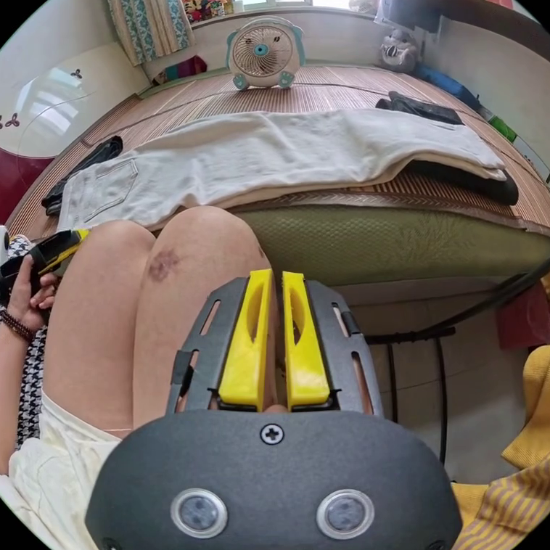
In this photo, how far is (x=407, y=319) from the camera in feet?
2.486

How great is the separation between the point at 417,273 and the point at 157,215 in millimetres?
542

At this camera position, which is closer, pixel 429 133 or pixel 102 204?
pixel 429 133

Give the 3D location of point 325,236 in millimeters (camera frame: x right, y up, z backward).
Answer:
(87, 67, -342)

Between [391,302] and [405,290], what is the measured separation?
10.2 cm

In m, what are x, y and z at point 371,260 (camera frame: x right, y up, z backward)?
(0.179, 0.028, -0.353)

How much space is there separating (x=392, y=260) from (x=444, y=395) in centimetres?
77.0

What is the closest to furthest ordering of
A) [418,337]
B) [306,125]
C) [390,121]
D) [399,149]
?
[399,149], [390,121], [306,125], [418,337]

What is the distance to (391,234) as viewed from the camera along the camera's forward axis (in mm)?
325

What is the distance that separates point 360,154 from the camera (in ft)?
1.117

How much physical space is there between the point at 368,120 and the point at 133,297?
0.581 meters

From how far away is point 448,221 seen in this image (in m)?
0.298

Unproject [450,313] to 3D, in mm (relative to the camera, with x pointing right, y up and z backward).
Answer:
(826, -177, -731)

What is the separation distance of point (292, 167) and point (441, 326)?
0.671 meters

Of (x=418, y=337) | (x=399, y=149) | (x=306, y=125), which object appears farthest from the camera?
(x=418, y=337)

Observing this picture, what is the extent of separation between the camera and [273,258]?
0.373 metres

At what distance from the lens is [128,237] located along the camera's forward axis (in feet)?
0.957

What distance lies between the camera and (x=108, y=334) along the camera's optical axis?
0.220 m

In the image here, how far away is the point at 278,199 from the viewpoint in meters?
0.349

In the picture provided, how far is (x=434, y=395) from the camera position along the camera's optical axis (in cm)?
59.8

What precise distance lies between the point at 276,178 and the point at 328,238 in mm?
141

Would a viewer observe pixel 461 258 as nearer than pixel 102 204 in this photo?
Yes
